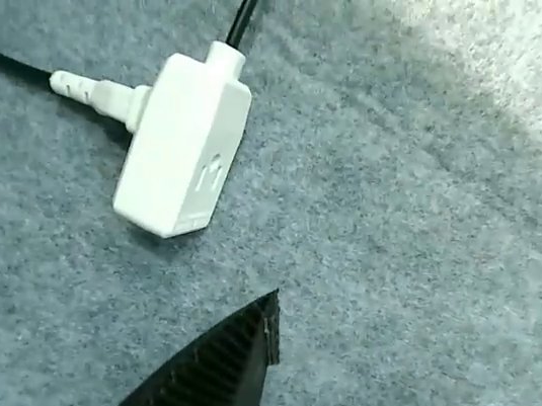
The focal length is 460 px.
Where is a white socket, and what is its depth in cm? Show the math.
Position in the image: (183, 131)
Edge pixels: (152, 232), (222, 43)
Apparent span = √((222 − 152)² + (232 − 43)²) = 202 px
Actual span ≈ 5.6 cm
Depth = focal length × actual span ÷ apparent span = 460 × 5.6 ÷ 202 = 12.8 cm
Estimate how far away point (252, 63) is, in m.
0.14
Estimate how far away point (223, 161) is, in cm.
14.0
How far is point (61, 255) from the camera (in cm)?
16.2
